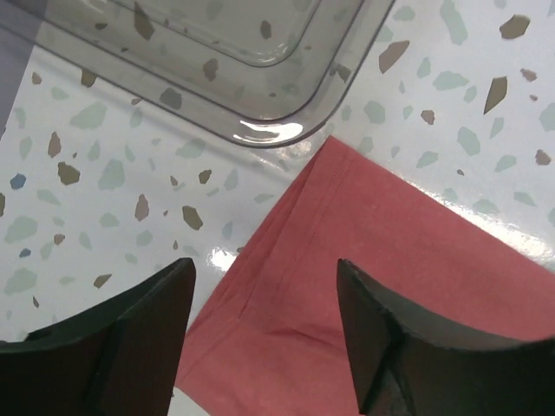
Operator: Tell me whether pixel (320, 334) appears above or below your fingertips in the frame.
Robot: below
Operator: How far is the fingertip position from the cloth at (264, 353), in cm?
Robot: ~13.0 cm
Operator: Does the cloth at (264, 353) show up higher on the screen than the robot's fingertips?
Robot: no
